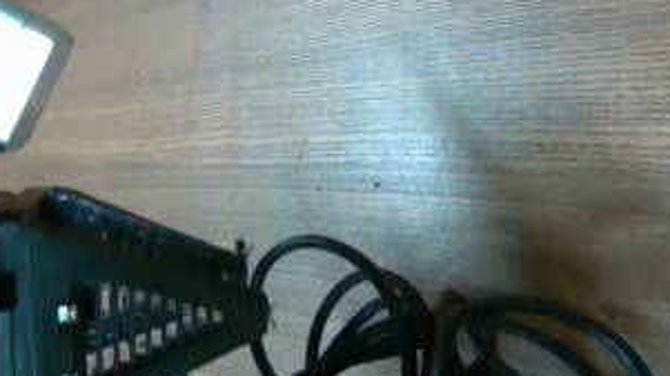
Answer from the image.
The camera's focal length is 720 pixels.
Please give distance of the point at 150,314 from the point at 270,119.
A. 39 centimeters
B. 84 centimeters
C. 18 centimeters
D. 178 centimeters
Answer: C.
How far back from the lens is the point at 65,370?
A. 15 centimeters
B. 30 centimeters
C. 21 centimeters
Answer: C.
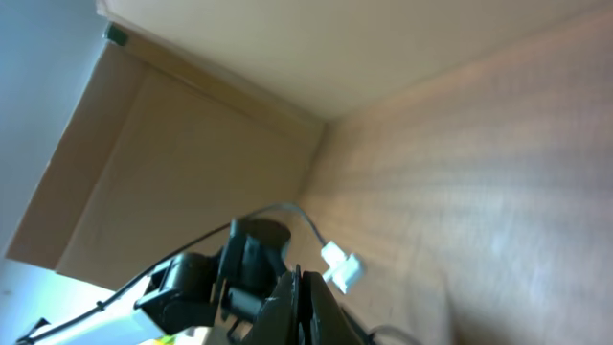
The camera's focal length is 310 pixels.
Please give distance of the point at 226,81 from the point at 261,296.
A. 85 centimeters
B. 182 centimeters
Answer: A.
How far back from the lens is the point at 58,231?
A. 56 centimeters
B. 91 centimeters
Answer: B.
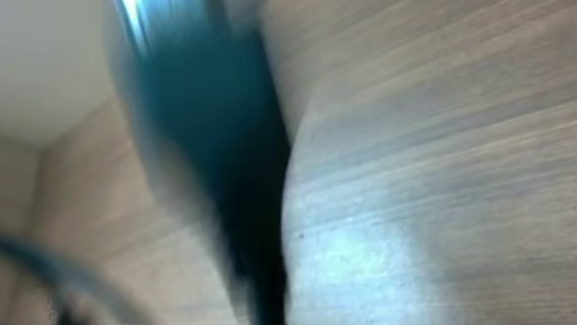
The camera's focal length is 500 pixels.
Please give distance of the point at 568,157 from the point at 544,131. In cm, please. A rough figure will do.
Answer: 2 centimeters
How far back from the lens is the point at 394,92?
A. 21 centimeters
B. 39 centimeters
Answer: B.
